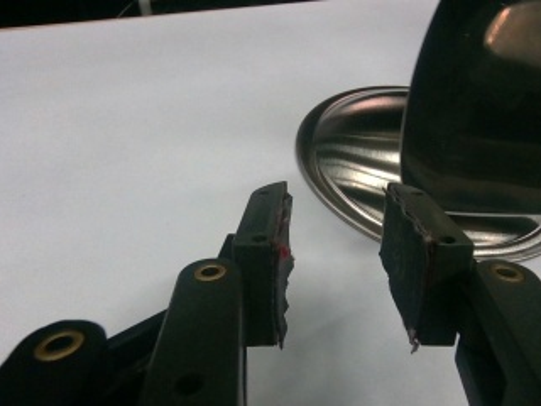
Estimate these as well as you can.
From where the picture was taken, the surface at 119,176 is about 18.2 cm away.
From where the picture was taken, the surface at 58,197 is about 17.1 cm away.
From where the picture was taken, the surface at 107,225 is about 16.0 cm away.
